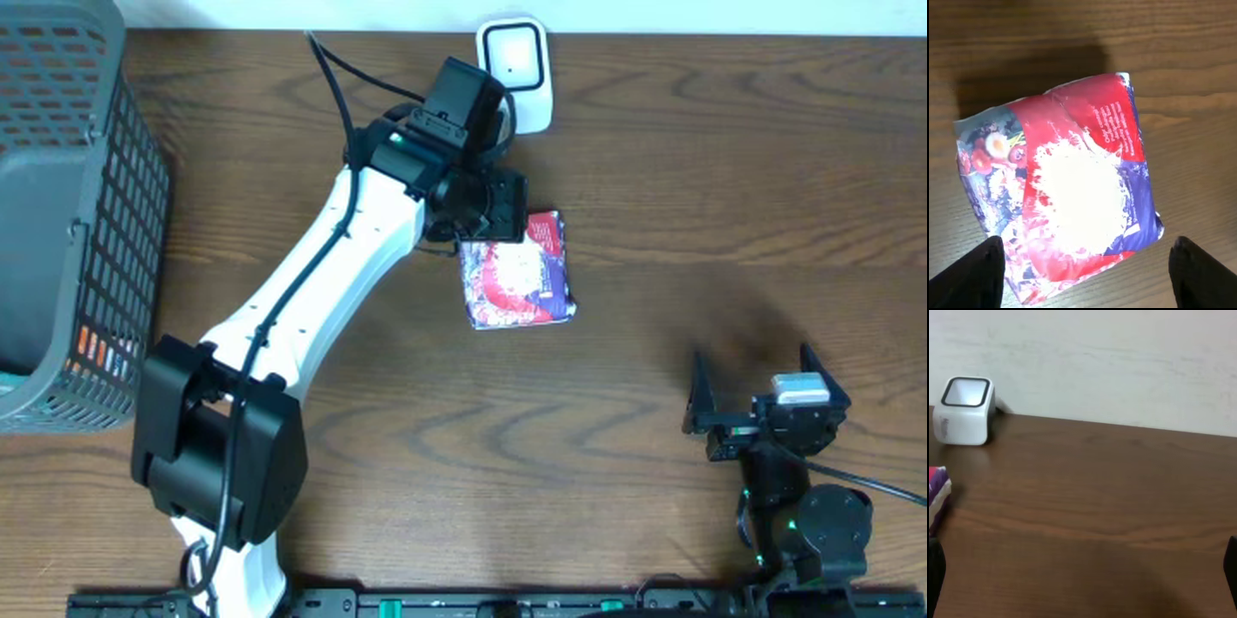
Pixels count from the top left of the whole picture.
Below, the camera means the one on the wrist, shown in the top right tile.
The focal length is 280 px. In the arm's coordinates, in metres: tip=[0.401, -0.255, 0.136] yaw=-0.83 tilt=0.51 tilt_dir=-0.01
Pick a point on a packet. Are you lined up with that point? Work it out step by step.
Packet: pixel (1059, 178)
Where the gripper would land: (1036, 196)
Gap right in the picture: about 0.014 m
Gap up in the picture: about 0.010 m
Picture right, in the arm's axes = (cos(yaw), sin(yaw)) = (cos(-0.83), sin(-0.83)) = (0.675, -0.738)
Picture up, in the arm's axes = (-sin(yaw), cos(yaw)) = (0.738, 0.675)
Move = gap right * picture right + gap up * picture up = 0.014 * (0.675, -0.738) + 0.010 * (0.738, 0.675) = (0.017, -0.004) m
Target = tip + move = (0.401, -0.255) + (0.017, -0.004) = (0.418, -0.259) m
Distance to move = sqrt(0.017^2 + (-0.004)^2) = 0.017 m
Lined up (within 0.02 m)? 0.017 < 0.02, so yes
